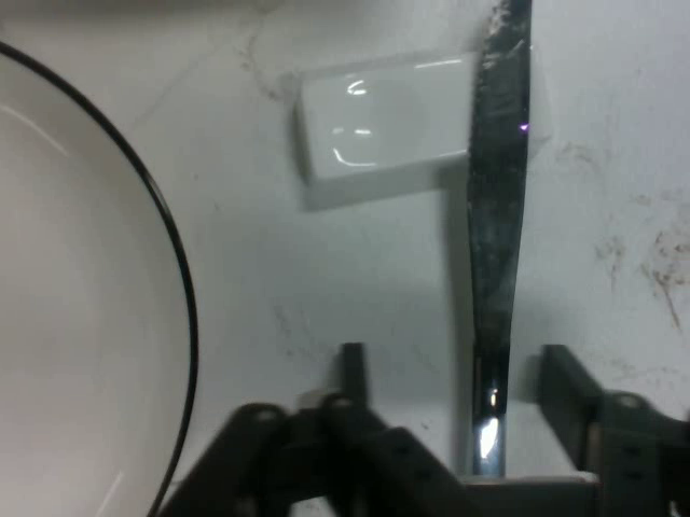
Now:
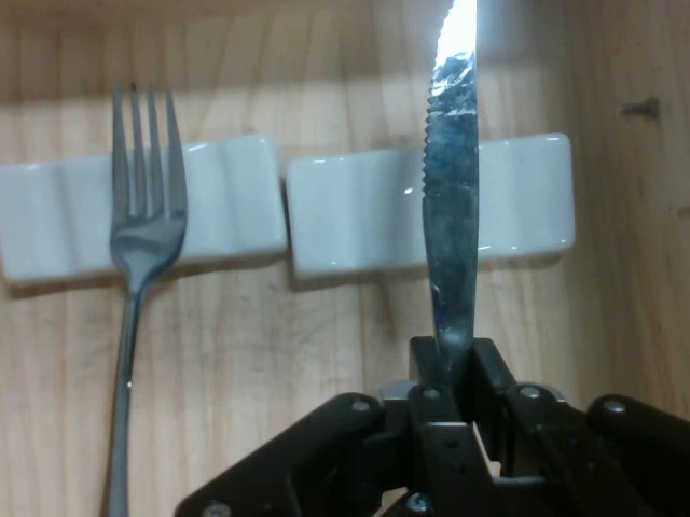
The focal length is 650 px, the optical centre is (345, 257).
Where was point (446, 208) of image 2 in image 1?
moved
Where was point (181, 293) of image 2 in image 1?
out of view
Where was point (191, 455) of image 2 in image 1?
out of view
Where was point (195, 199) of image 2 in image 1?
out of view
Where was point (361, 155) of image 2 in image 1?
out of view
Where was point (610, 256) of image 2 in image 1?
out of view
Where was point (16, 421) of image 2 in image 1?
out of view
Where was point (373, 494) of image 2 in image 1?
moved
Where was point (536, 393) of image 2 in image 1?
on the gripper
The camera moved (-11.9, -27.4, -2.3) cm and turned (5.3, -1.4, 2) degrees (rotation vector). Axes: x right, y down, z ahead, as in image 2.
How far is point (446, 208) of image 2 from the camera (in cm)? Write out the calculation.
Same point in image 1: it moved, so can't triangulate
Depth by eye ≈ 17.2 cm
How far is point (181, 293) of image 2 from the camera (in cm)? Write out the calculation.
Same point in image 1: out of view, so can't triangulate
Depth by eye ≈ 25.8 cm
